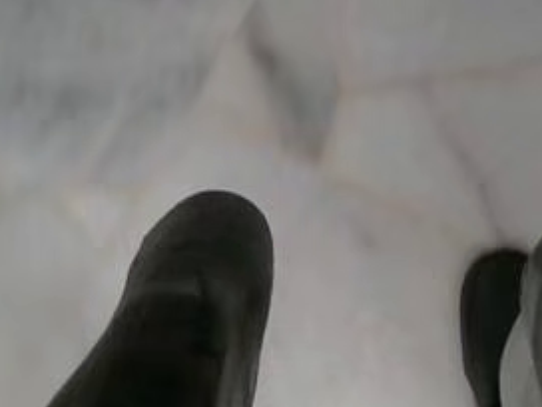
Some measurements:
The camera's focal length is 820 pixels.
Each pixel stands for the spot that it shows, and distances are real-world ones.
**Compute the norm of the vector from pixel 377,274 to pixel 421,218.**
55 mm

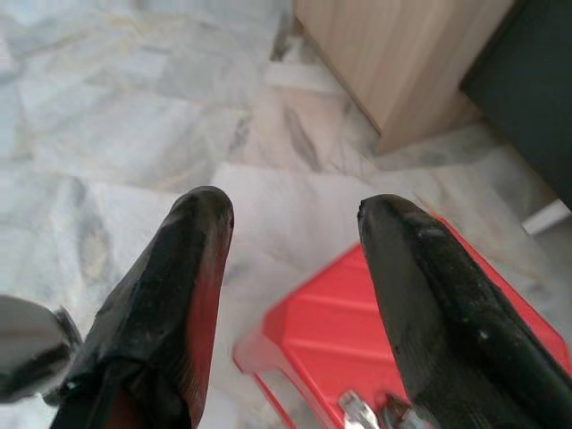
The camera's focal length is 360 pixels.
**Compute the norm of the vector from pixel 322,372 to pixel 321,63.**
1092 mm

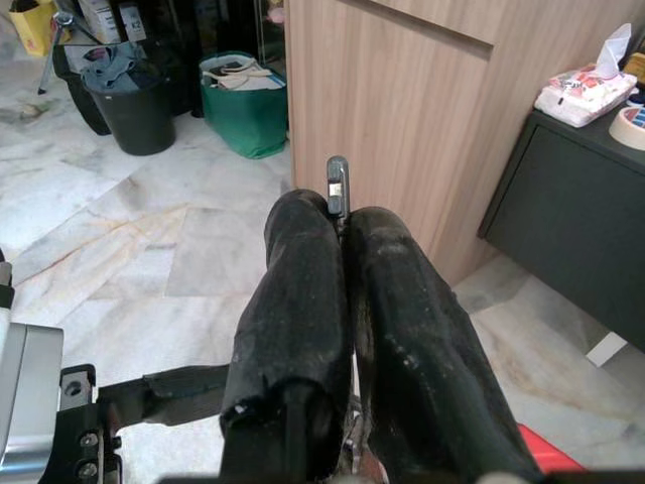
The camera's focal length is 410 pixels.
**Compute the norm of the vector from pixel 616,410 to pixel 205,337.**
1023 mm

